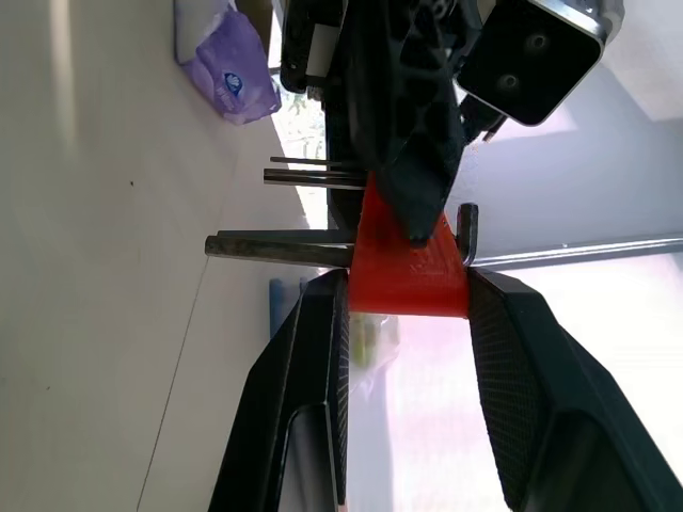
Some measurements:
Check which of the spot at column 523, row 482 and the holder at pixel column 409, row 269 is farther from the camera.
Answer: the holder at pixel column 409, row 269
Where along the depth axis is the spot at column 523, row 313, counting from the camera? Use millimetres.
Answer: ~73 mm
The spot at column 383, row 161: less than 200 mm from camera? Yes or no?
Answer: yes
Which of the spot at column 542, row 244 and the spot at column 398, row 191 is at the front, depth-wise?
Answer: the spot at column 398, row 191
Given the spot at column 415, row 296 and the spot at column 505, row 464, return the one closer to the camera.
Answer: the spot at column 505, row 464
